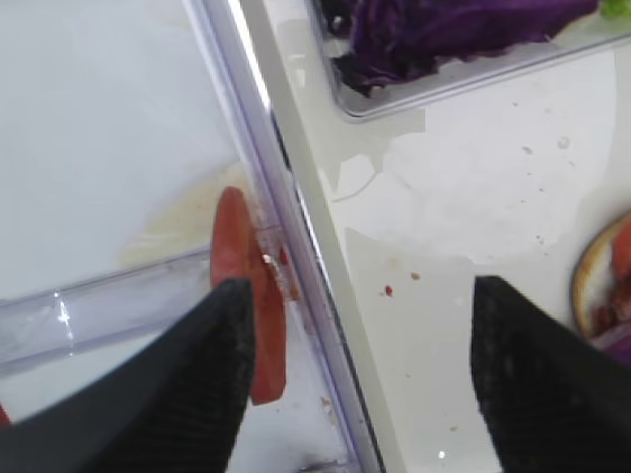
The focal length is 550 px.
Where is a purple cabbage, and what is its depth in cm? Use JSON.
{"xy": [415, 8], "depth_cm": 21.0}
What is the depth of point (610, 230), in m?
0.27
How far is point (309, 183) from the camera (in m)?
0.26
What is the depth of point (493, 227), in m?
0.27
